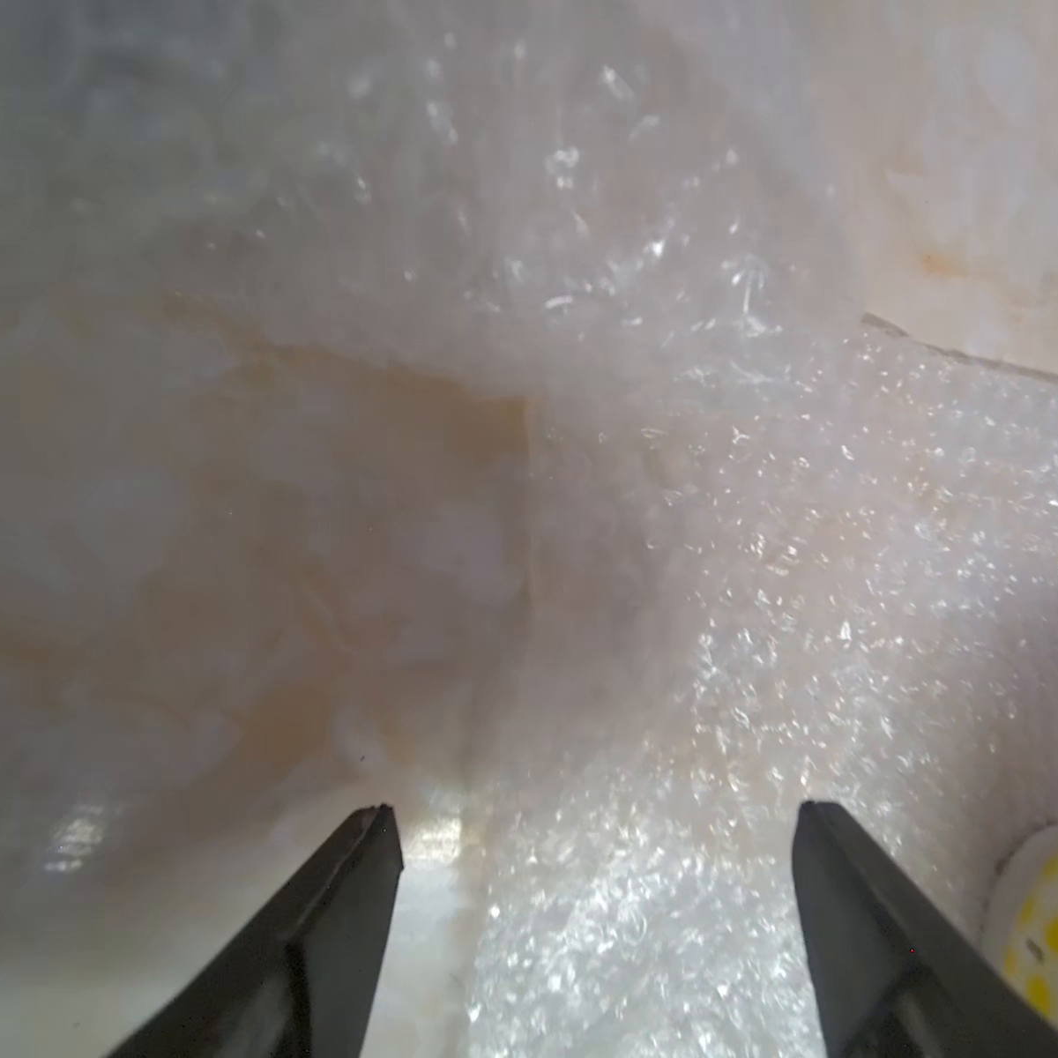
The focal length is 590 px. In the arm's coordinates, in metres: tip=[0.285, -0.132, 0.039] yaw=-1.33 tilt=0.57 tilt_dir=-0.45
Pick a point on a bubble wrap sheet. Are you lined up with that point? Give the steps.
Bubble wrap sheet: pixel (905, 582)
Where the gripper would land: (540, 779)
Error right in the image ≈ 0.098 m
Error up in the image ≈ 0.031 m
Image right, in the arm's axes = (cos(yaw), sin(yaw)) = (cos(-1.33), sin(-1.33)) = (0.238, -0.971)
Image up, in the arm's axes = (-sin(yaw), cos(yaw)) = (0.971, 0.238)
Move = error right × image right + error up × image up = 0.098 × (0.238, -0.971) + 0.031 × (0.971, 0.238) = (0.053, -0.088) m
New position = tip + move = (0.285, -0.132) + (0.053, -0.088) = (0.338, -0.220) m
Length of the move = √(0.053² + (-0.088)²) = 0.103 m
Lined up (within 0.02 m)? 0.103 ≥ 0.02, so no
